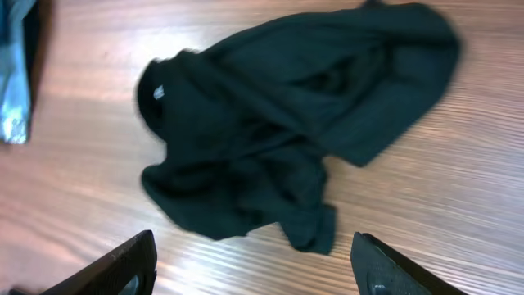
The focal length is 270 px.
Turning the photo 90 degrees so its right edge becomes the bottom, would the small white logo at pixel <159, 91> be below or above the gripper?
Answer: above
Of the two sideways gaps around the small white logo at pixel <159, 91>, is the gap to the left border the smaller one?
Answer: yes
